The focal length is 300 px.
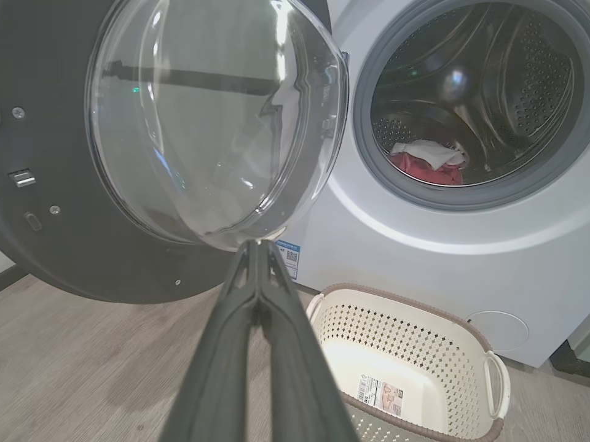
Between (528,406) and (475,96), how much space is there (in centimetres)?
66.0

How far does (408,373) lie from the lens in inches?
24.64

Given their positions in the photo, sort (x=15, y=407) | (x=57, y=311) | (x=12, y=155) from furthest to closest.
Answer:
(x=57, y=311), (x=15, y=407), (x=12, y=155)

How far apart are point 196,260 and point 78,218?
168 mm

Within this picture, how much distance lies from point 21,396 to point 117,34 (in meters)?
0.708

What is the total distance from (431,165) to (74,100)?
61.3 cm

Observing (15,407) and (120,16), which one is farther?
(15,407)

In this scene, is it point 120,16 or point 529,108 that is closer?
point 120,16

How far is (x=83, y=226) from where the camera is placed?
0.820ft

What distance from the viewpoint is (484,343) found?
0.523 m

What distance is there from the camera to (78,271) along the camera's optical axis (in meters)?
0.260

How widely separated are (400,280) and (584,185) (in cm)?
33.1

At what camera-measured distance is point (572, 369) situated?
25.32 inches

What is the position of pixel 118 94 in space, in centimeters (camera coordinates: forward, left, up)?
(22.0, 13.8, 9.9)

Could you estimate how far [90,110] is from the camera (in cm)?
21.8

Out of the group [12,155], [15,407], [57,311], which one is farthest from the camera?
[57,311]

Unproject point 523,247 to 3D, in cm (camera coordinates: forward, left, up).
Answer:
(52.2, -37.3, -4.3)

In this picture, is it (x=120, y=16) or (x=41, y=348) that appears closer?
(x=120, y=16)

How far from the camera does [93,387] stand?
0.560 metres

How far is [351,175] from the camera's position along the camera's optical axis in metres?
0.586

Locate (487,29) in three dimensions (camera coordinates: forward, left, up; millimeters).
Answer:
(650, -408, 408)

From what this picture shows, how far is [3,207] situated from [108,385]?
0.524 m

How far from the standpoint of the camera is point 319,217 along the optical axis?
0.646 m
